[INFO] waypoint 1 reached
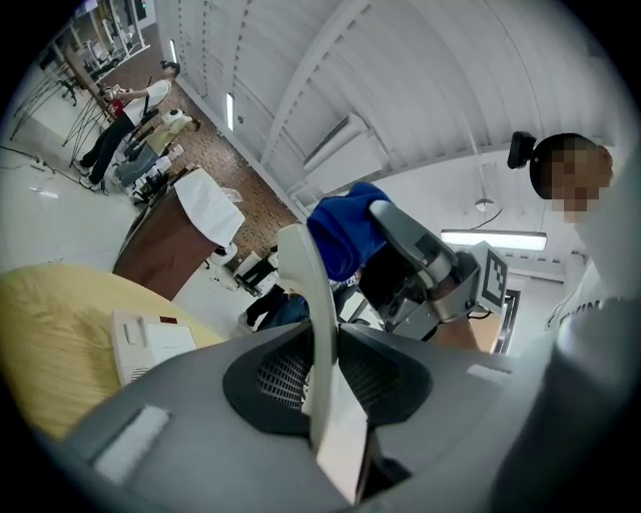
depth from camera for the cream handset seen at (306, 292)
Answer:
Approximately 0.11m
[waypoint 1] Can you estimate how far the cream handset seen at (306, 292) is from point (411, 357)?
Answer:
Approximately 0.08m
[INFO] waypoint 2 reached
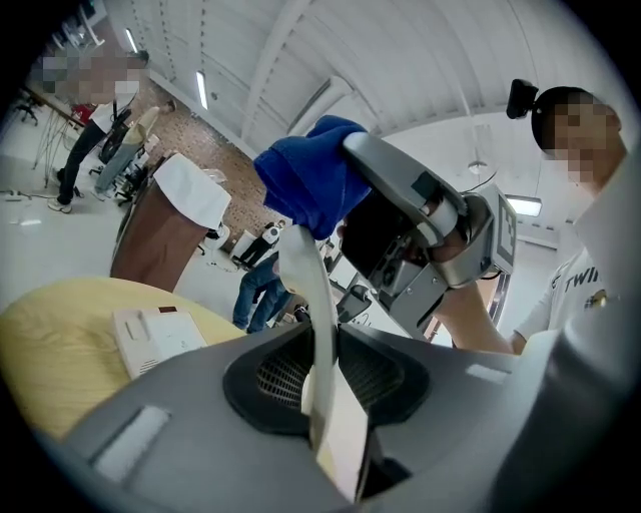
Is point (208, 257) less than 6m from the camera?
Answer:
Yes
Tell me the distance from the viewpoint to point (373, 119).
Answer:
Approximately 1.40m
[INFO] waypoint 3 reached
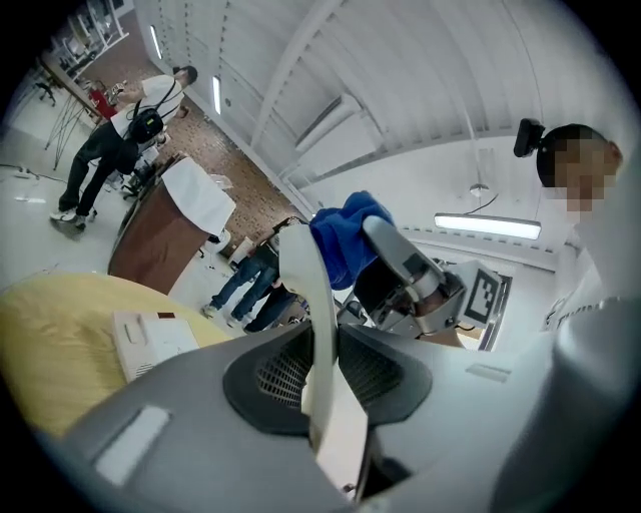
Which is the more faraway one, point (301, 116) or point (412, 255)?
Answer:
Point (301, 116)
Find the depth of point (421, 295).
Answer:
Approximately 0.14m
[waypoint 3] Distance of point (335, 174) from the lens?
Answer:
Approximately 2.64m
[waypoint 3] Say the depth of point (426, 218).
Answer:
Approximately 2.24m
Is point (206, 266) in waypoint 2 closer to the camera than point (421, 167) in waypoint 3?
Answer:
No
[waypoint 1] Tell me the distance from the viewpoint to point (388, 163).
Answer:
Approximately 1.82m
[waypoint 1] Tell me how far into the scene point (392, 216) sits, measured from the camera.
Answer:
Approximately 0.14m
